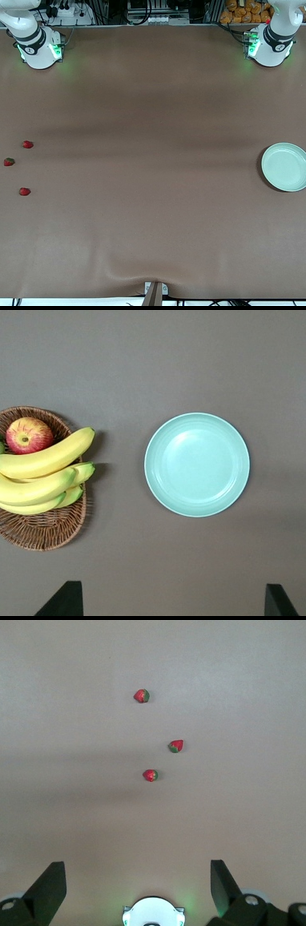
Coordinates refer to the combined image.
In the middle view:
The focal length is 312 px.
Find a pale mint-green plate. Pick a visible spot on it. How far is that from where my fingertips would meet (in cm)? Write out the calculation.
Where the fingertips would meet: at (174, 601), depth ≈ 16.4 cm
Pale mint-green plate: at (196, 464), depth ≈ 61.0 cm
Ahead = object depth − fingertip depth = 61.0 − 16.4 = 44.6 cm
Right of the fingertips ≈ 1.6 cm
Down from the fingertips ≈ -10.1 cm
Distance = √(ahead² + right² + down²) = √(44.6² + 1.6² + (-10.1)²) = 45.8 cm
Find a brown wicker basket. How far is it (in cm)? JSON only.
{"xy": [38, 528], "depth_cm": 63.0}
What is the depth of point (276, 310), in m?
0.565
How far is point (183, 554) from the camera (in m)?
0.644
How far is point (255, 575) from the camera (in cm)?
64.7
